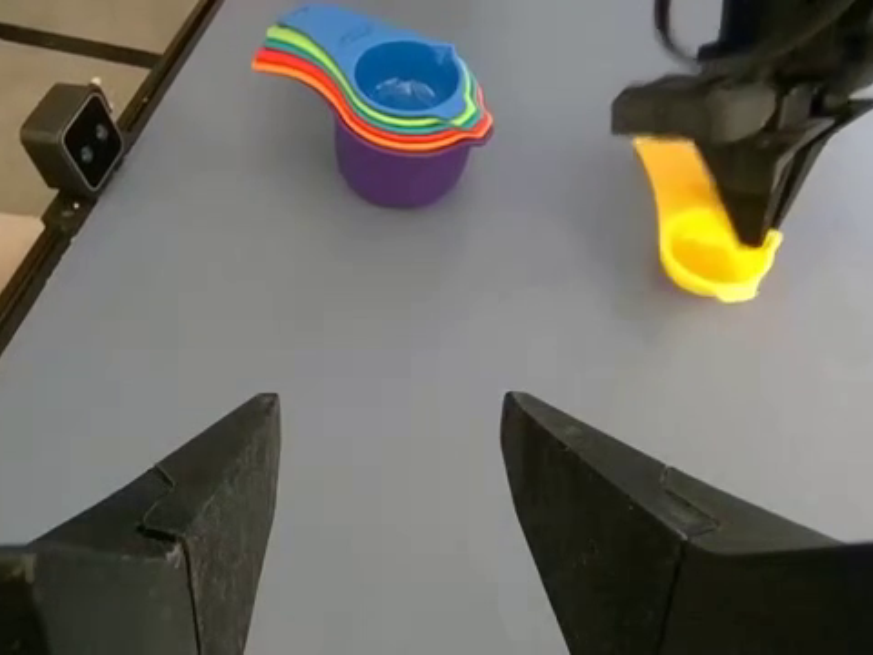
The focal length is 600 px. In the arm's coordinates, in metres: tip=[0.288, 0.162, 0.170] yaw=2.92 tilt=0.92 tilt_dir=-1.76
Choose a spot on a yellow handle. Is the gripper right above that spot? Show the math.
Yellow handle: at (713, 266)
Where the gripper would land: (386, 584)
Error right in the image: about 0.172 m
Error up in the image: about 0.147 m
Image right, in the arm's axes = (cos(yaw), sin(yaw)) = (cos(2.92), sin(2.92)) = (-0.976, 0.220)
Image up, in the arm's axes = (-sin(yaw), cos(yaw)) = (-0.220, -0.976)
Move = error right * image right + error up * image up = 0.172 * (-0.976, 0.220) + 0.147 * (-0.220, -0.976) = (-0.200, -0.106) m
New position = tip + move = (0.288, 0.162) + (-0.200, -0.106) = (0.088, 0.056) m
Length of the move = sqrt((-0.200)^2 + (-0.106)^2) = 0.226 m
Lined up (within 0.02 m)? 0.226 >= 0.02, so no
